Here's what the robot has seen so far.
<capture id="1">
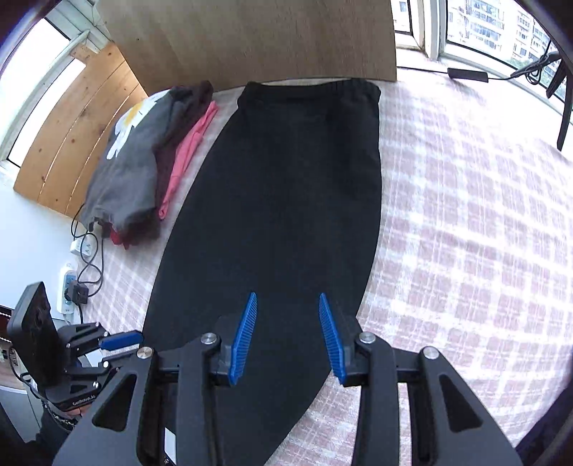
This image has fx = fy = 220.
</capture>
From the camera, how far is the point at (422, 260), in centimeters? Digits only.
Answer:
16.9
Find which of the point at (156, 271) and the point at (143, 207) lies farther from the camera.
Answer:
point at (156, 271)
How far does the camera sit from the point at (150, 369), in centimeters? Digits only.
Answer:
5.6
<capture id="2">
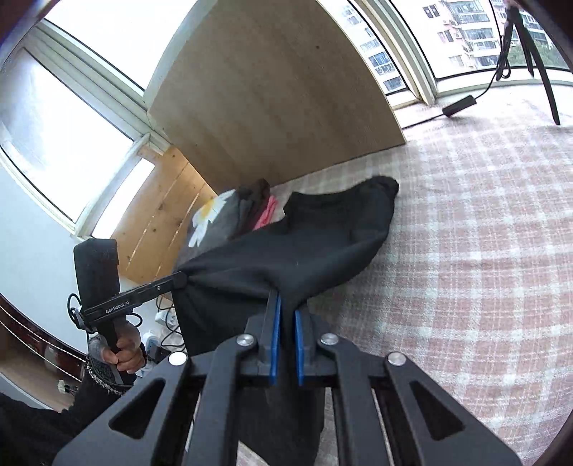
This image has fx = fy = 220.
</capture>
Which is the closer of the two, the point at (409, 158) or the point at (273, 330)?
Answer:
point at (273, 330)
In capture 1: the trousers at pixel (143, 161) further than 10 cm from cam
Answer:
yep
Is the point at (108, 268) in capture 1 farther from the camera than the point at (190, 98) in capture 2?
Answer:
nope
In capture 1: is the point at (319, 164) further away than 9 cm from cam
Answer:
yep
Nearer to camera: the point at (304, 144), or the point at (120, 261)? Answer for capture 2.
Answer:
point at (304, 144)
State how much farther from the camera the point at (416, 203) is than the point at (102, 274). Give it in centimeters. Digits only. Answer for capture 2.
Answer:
7.8
